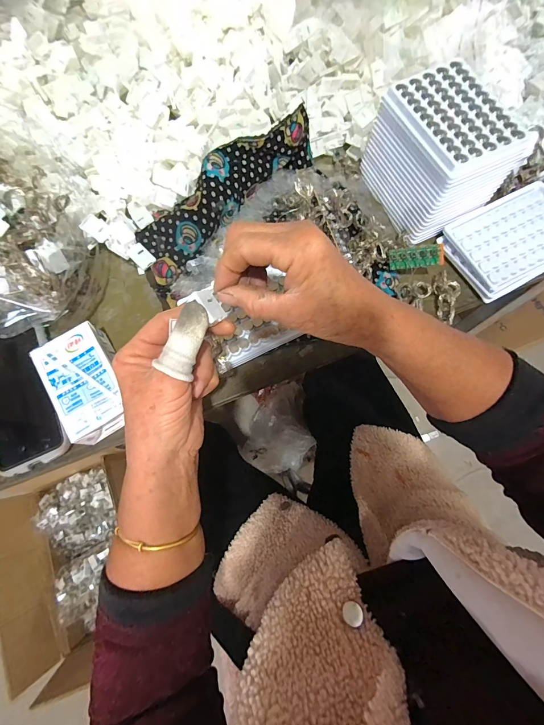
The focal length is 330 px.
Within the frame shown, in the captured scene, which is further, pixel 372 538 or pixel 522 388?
pixel 372 538

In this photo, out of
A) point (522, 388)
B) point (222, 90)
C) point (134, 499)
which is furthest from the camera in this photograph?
point (222, 90)

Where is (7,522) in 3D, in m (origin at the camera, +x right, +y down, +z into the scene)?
(-0.586, 0.355, 0.727)

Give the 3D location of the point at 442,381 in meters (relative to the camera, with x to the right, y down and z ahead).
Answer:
(0.131, 0.015, 0.252)

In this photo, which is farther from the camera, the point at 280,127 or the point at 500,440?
the point at 280,127

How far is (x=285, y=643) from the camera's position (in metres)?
0.23

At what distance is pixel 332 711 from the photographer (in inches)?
7.85

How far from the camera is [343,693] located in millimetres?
208

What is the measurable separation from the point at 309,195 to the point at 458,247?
18.0 centimetres

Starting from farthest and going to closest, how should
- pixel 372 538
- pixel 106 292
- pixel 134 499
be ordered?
pixel 106 292 > pixel 372 538 > pixel 134 499

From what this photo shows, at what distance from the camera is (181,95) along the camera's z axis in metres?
0.43

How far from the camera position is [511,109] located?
0.42 metres

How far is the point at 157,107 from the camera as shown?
1.357 feet

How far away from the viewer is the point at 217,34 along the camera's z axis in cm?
44.8

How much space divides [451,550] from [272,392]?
0.78 metres

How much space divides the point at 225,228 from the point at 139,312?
0.14 m

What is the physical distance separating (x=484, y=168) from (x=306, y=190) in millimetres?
175

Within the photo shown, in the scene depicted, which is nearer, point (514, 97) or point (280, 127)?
point (280, 127)

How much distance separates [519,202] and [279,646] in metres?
0.50

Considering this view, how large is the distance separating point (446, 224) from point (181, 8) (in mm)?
454

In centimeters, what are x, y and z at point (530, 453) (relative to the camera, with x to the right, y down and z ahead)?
(20.9, 7.4, 26.5)

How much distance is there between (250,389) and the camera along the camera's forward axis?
36.5cm

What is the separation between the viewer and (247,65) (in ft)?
1.50
